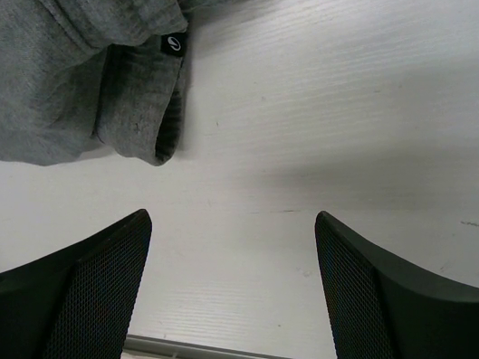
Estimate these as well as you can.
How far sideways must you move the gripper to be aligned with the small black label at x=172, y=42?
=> left 3.8cm
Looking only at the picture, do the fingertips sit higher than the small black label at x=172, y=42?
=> no
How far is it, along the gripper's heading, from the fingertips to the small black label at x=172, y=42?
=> about 11.1cm
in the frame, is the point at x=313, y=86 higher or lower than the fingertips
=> higher
